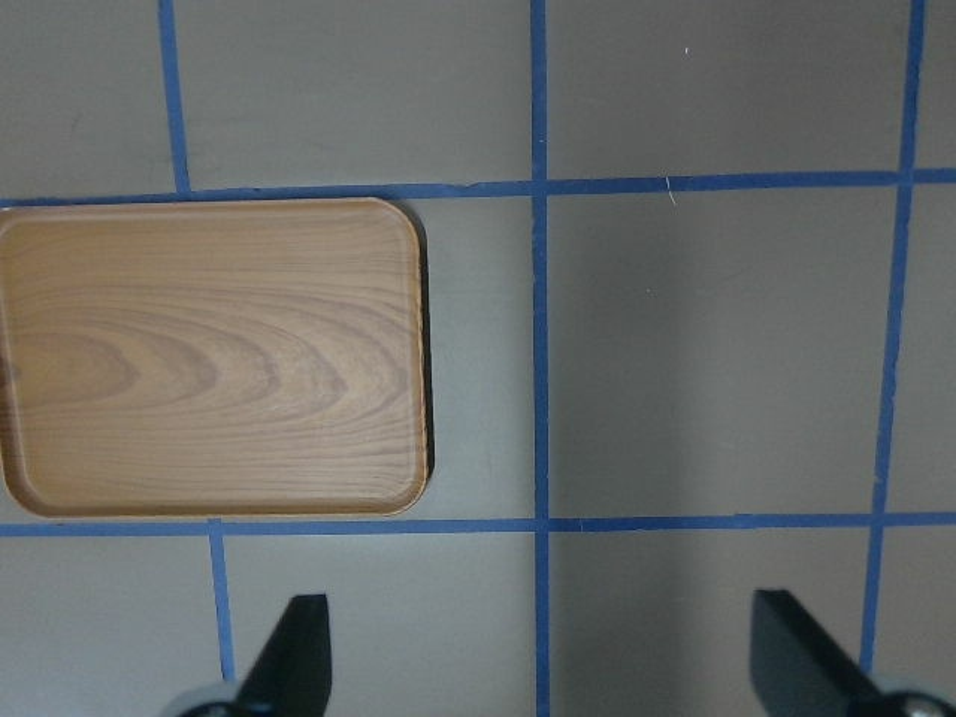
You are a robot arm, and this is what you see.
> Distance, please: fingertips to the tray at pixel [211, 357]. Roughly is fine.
39 centimetres
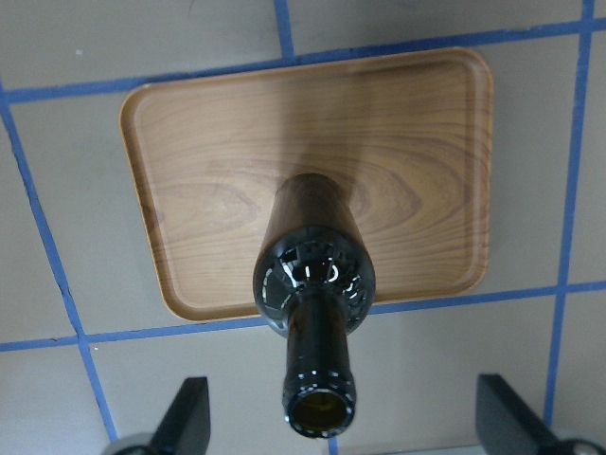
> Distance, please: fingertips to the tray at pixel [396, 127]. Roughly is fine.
27 centimetres
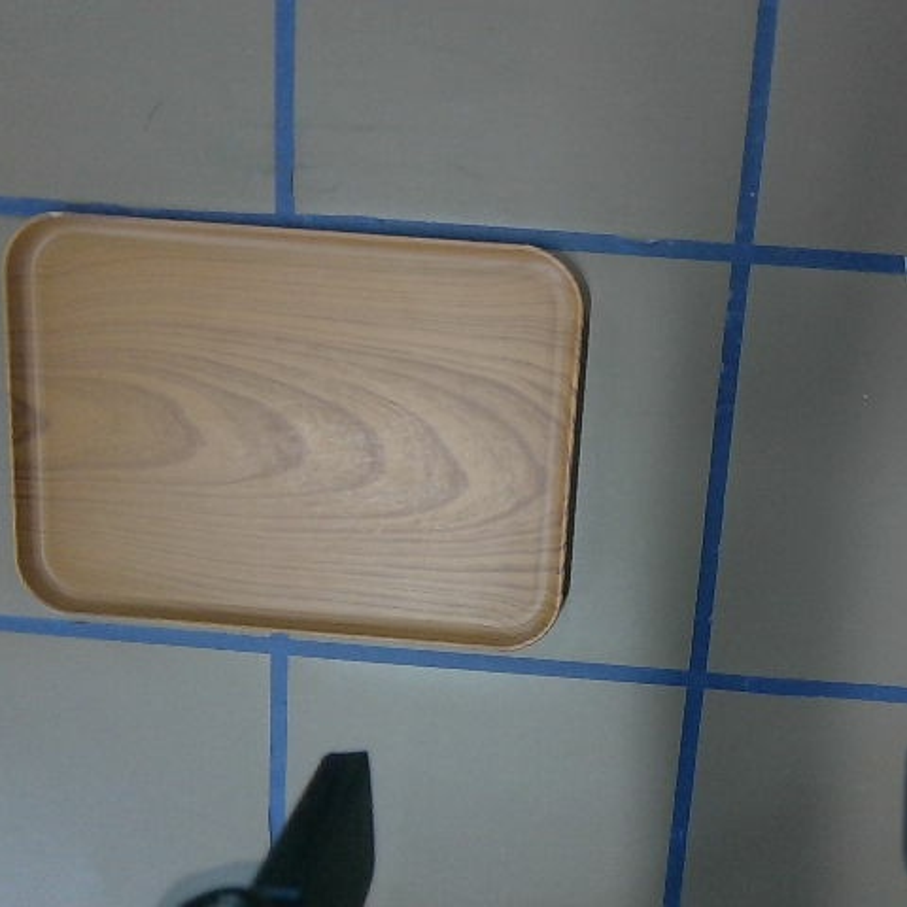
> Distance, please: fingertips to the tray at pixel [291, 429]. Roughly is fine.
37 centimetres
